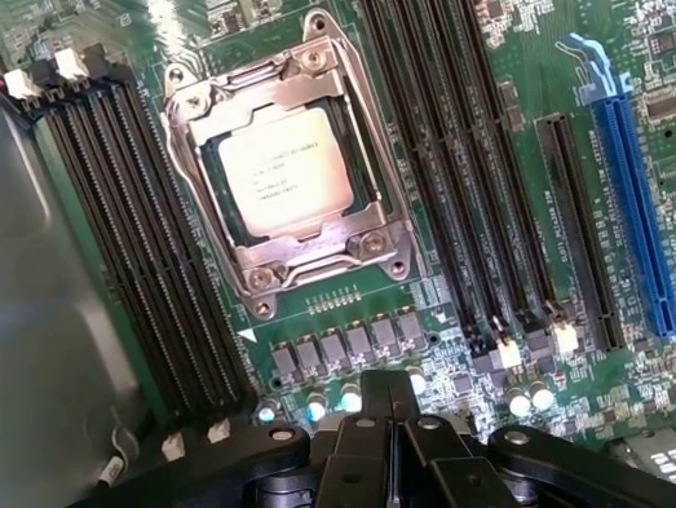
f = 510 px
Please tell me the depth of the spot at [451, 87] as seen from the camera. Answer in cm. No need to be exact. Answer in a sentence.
The z-distance from the camera to the spot at [451, 87] is 18 cm.
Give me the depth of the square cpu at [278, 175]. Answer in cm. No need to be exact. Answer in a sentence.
The depth of the square cpu at [278, 175] is 19 cm.
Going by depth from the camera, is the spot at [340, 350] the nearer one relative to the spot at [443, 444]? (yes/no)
No
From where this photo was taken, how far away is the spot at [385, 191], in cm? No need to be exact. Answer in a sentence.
The spot at [385, 191] lies at roughly 19 cm from the camera.
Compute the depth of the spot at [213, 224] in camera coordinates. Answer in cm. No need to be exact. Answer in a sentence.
The picture puts the spot at [213, 224] at a depth of 20 cm.
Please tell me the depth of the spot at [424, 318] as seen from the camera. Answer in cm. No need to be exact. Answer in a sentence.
The estimated depth of the spot at [424, 318] from the camera is 20 cm.
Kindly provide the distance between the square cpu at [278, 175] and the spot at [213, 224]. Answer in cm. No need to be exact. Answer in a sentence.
The real-world distance between the square cpu at [278, 175] and the spot at [213, 224] is approximately 3 cm.
